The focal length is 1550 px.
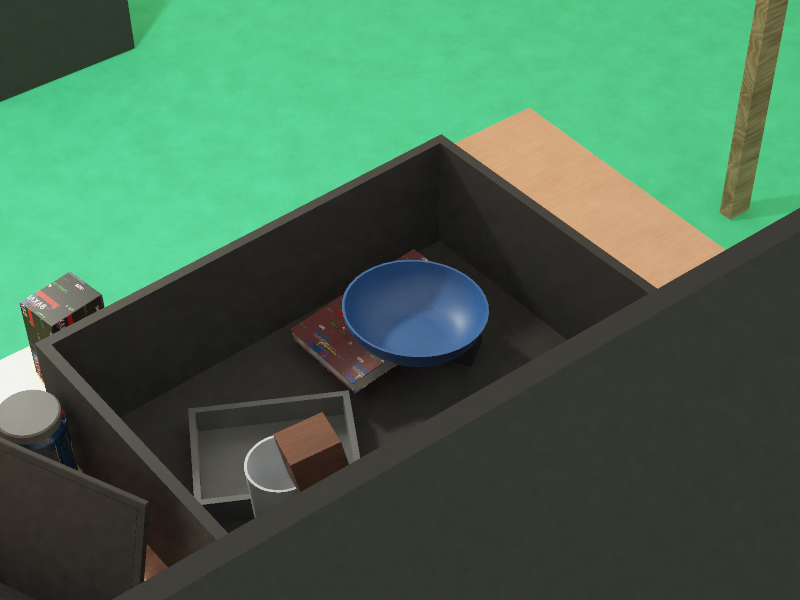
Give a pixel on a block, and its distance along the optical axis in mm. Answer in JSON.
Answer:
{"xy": [310, 451], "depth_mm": 1603}

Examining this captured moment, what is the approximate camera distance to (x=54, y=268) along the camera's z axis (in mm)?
3122

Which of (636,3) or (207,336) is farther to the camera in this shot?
(636,3)

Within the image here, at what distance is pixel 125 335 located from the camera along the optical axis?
181.0 cm

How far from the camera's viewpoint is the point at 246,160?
337.1 cm

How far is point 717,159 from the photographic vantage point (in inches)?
132.26

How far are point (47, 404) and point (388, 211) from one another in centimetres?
52.7

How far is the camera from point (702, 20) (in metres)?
3.75

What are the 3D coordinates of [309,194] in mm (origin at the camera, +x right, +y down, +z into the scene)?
(-192, -223, 3285)

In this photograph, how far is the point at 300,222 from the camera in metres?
1.91

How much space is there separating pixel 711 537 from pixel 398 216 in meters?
0.70

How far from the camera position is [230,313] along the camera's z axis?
6.274 ft

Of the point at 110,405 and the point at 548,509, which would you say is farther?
the point at 110,405

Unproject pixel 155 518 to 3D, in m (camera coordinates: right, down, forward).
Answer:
(-0.264, 0.236, 1.674)

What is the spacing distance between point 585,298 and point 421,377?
0.23m

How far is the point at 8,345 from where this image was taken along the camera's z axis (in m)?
2.96

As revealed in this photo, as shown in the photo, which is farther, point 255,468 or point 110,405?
point 110,405

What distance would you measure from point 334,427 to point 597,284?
360mm
